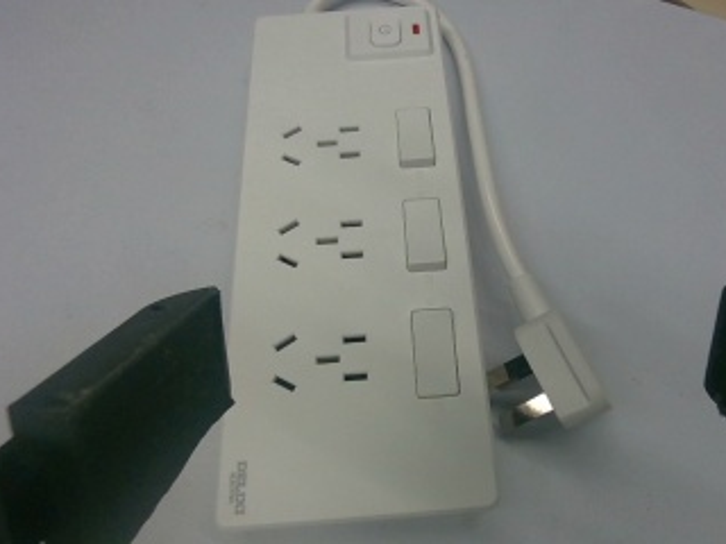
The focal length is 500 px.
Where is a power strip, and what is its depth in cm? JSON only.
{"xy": [357, 434], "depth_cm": 15.4}
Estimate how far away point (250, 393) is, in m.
0.160
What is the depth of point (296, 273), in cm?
17.6
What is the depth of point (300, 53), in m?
0.219
